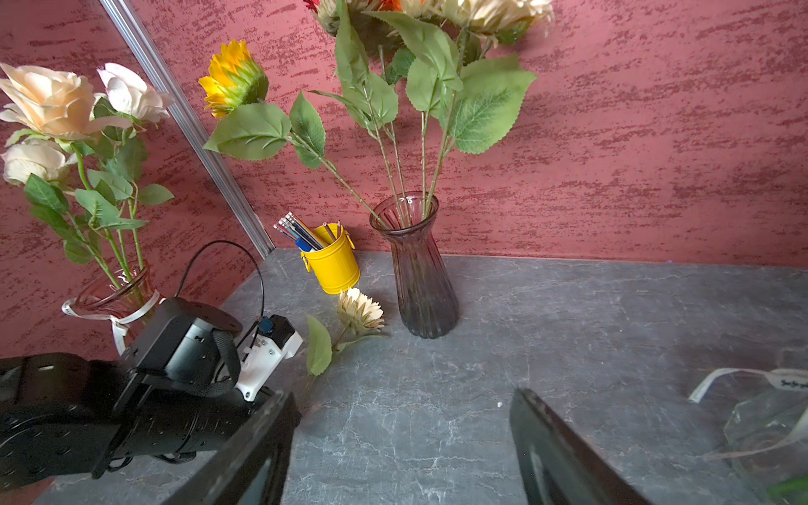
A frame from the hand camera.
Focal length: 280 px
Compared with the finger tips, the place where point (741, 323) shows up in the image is higher.
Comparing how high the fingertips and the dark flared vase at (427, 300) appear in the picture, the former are lower.
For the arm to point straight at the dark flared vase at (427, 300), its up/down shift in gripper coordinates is 173 mm down.
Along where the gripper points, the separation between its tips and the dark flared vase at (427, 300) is 291 mm.
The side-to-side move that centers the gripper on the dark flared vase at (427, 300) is 41 mm right.
